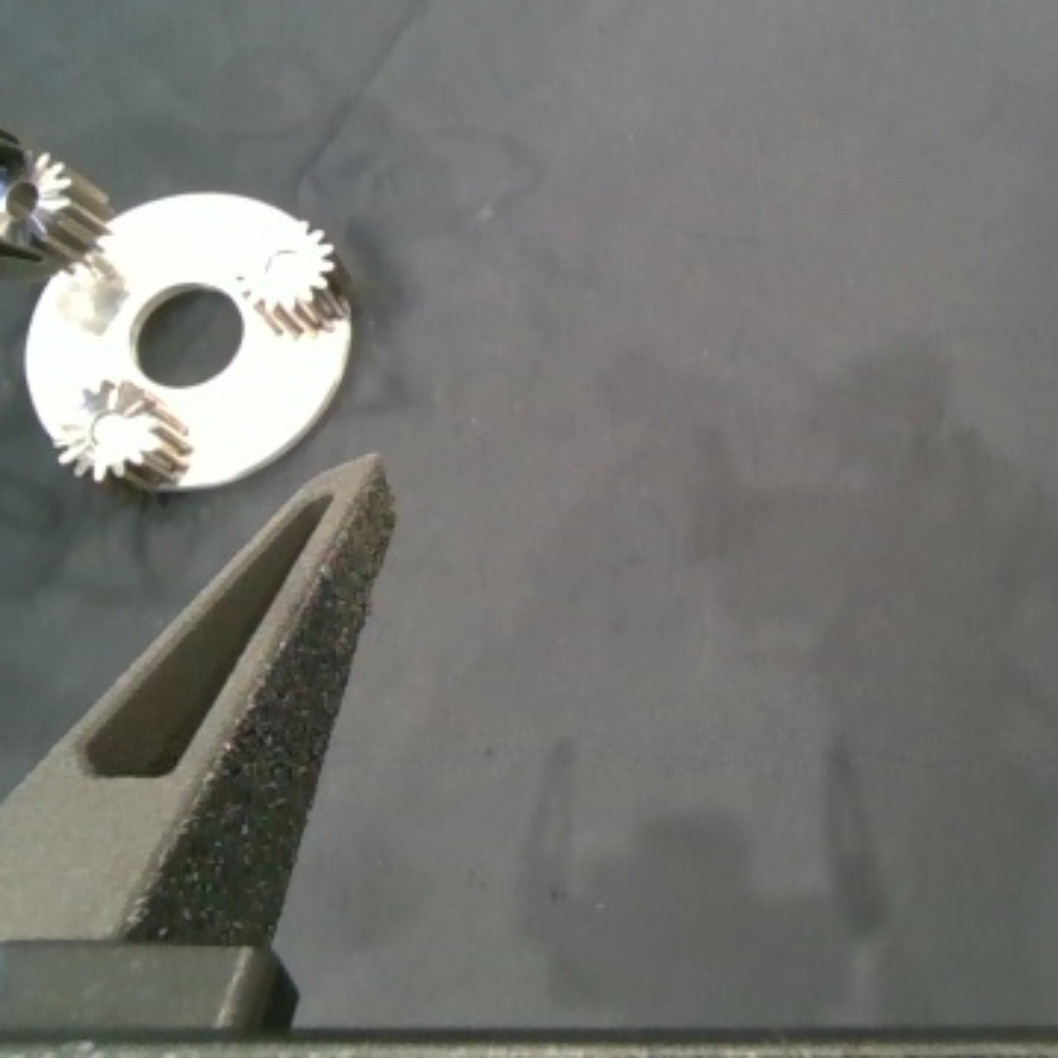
Operator: If the gripper is at the image centre, which way, left or right, must it move in the image to get away from the white round disc?
Robot: Right
Operator: Which side, right or left, should the arm veer to avoid clipping the gear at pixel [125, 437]?
Robot: Right
Operator: Which side edge, right or left, would the white round disc leave the frame through if it took the shortest horizontal path out?
Robot: Left
Operator: If an object at the centre and the gear were listed from right to left, would the gear be listed before or after the centre object?
Robot: After
Operator: If you scatter-plot the objects' pixel coordinates on matplotlib's default y-up axes without inverting them, which of the gear or the white round disc is plotted lower?
Robot: The white round disc
